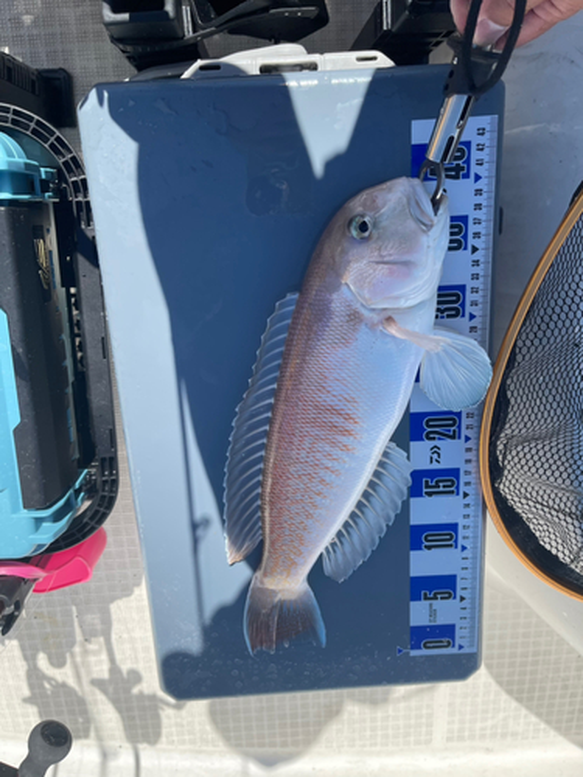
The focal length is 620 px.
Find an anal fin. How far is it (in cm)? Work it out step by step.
Location: (369, 516)
Edge pixels: (333, 578), (404, 454)
Apparent size = sqrt((404 - 333)^2 + (578 - 454)^2) = 143 px
True size: about 12.2 cm
Depth = focal length * true size / apparent size = 620 * 12.2 / 143 = 52.9 cm
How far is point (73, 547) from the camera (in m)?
0.595
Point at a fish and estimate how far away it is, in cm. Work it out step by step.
Location: (341, 406)
Edge pixels: (252, 653), (415, 182)
Apparent size = sqrt((415 - 252)^2 + (653 - 182)^2) = 498 px
True size: about 37.9 cm
Depth = focal length * true size / apparent size = 620 * 37.9 / 498 = 47.2 cm
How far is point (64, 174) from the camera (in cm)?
52.9
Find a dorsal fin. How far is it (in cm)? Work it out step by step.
Location: (252, 437)
Edge pixels: (230, 561), (289, 294)
Apparent size = sqrt((289 - 230)^2 + (561 - 294)^2) = 273 px
True size: about 22.1 cm
Depth = focal length * true size / apparent size = 620 * 22.1 / 273 = 50.2 cm
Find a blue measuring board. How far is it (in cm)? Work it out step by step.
Location: (201, 336)
Edge pixels: (243, 80), (322, 686)
Apparent size = sqrt((322 - 243)^2 + (686 - 80)^2) = 611 px
True size: about 48.6 cm
Depth = focal length * true size / apparent size = 620 * 48.6 / 611 = 49.3 cm
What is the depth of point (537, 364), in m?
0.500
